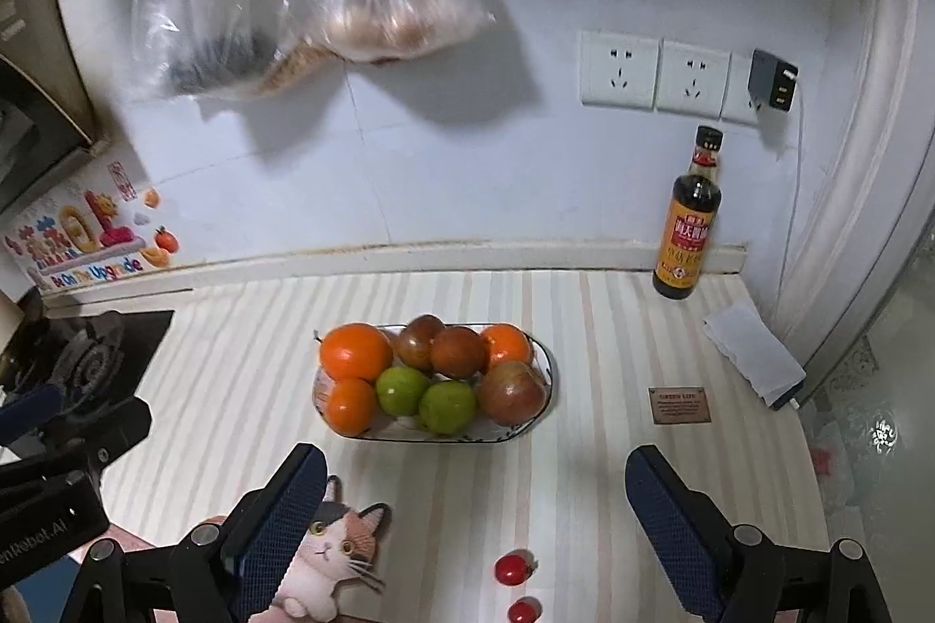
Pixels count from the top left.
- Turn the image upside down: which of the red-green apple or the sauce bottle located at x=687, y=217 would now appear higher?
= the red-green apple
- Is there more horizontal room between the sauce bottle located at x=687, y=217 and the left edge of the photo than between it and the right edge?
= yes
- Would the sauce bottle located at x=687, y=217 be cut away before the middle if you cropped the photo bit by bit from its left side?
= no
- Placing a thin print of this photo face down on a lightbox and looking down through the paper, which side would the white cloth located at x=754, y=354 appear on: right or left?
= left
